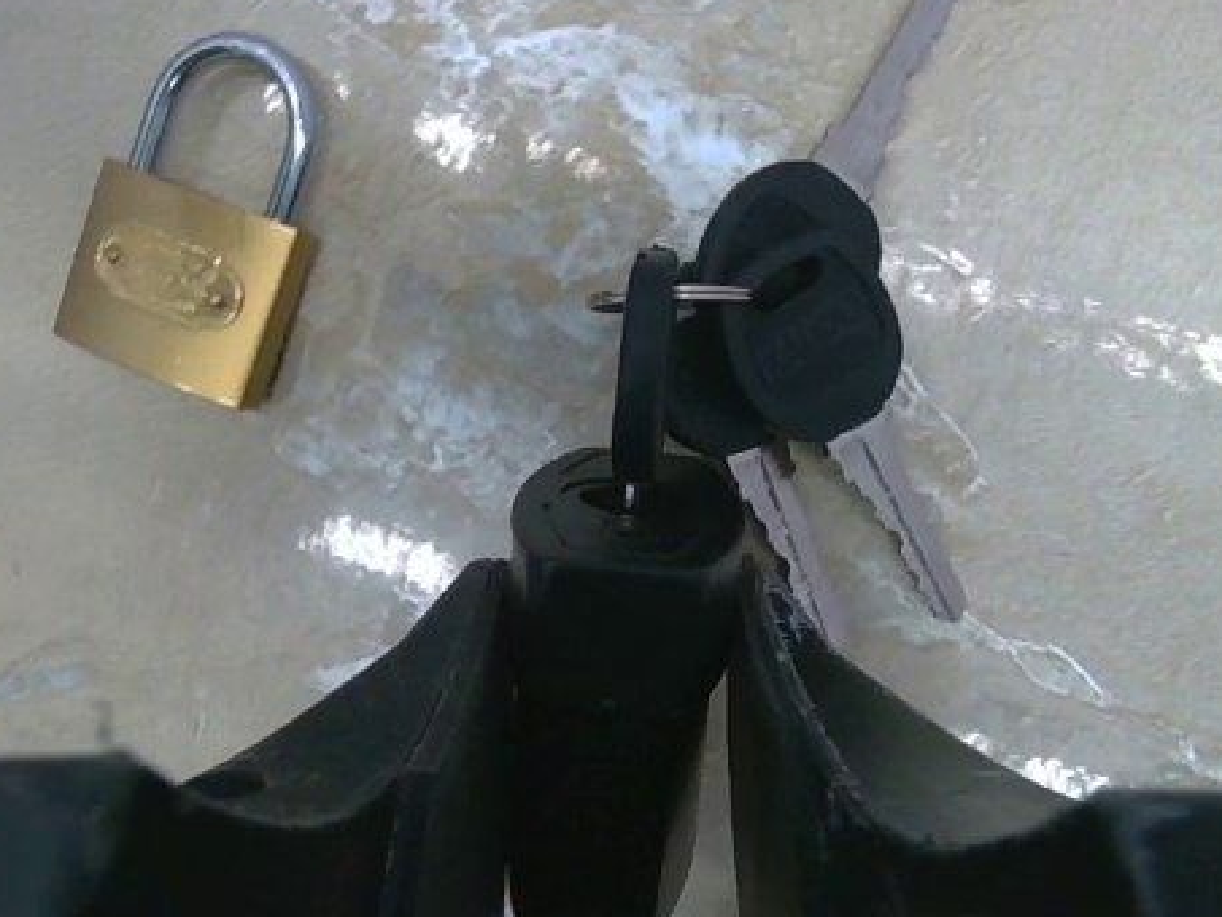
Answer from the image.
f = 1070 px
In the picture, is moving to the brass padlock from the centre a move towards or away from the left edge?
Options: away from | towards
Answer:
towards
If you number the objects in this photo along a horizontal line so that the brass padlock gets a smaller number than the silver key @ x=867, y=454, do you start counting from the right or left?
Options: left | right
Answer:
left
